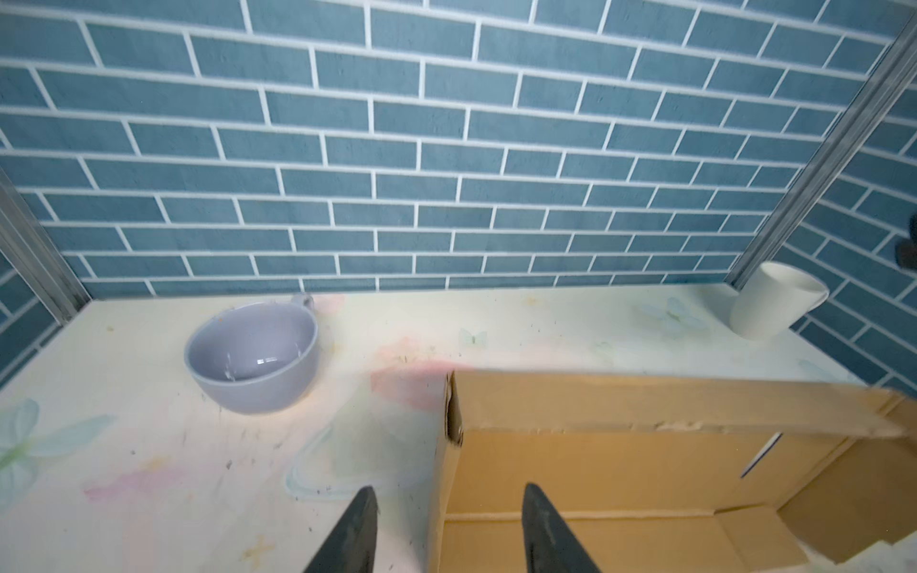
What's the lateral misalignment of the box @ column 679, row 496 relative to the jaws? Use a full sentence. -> For the fingers to line up with the box @ column 679, row 496, the hand should shift 21.5 centimeters right.
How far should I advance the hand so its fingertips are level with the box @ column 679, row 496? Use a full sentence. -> Measured along the approach axis, the fingertips are short of the box @ column 679, row 496 by 12.8 centimeters.
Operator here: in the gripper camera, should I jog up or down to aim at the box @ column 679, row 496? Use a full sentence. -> In the camera picture, the jaws need to travel toward the box @ column 679, row 496 by going down.
